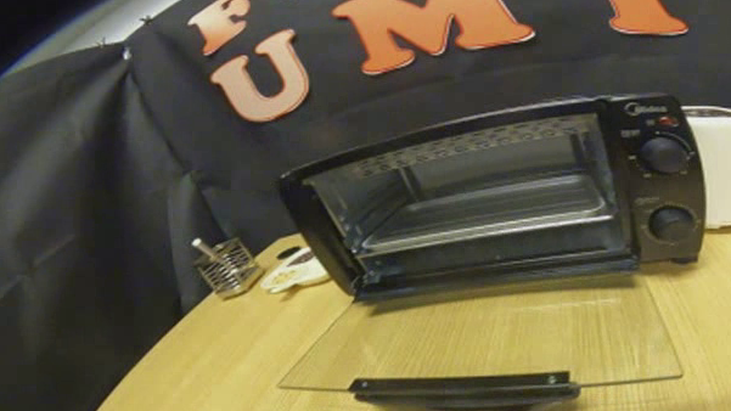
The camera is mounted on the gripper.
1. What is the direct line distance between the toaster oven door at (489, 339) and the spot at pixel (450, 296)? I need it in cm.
Approximately 8.6 cm.
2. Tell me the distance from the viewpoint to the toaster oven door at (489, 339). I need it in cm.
27.8 cm, roughly.
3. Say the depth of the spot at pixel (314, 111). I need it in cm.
The spot at pixel (314, 111) sits about 97.0 cm away.
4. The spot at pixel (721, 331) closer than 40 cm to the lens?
yes
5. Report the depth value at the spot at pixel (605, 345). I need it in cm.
Estimated at 21.7 cm.
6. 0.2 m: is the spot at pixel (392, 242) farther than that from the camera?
yes
